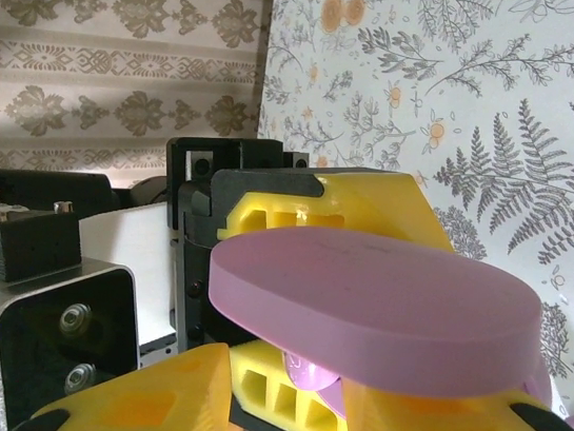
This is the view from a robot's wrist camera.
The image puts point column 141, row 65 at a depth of 578 mm.
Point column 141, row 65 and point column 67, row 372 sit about 554 mm from each other.
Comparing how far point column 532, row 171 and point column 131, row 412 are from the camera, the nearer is point column 131, row 412.
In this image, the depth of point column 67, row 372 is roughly 111 mm.
